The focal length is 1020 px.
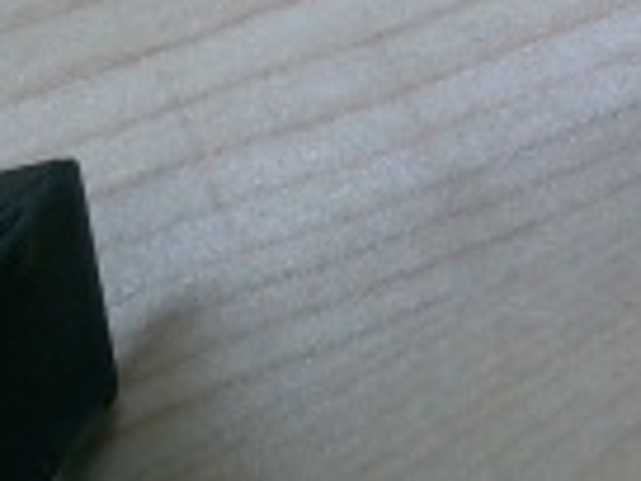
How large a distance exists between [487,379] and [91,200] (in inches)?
1.70

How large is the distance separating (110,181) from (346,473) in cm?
3.8

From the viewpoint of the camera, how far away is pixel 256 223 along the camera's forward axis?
0.103m

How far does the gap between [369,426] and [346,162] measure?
0.027 metres

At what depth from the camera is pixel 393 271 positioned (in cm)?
9.9

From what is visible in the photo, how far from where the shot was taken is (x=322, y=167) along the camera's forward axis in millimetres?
104

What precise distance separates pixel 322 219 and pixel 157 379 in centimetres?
2.1

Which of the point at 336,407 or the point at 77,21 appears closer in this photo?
the point at 336,407

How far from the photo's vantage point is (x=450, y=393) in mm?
93

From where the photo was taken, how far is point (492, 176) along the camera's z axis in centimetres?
10.0

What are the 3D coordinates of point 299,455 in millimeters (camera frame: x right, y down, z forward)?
(-1, 19, 94)

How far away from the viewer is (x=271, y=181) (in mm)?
104

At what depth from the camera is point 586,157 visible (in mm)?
99

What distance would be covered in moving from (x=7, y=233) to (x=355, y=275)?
0.033 m

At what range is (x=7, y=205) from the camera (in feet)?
0.262

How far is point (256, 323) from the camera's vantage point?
0.326ft

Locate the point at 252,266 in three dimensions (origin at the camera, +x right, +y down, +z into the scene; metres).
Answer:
(-0.006, 0.002, 0.101)

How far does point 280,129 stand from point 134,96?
0.052 feet

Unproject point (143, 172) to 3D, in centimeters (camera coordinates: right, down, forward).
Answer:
(-1.7, -0.7, 10.7)
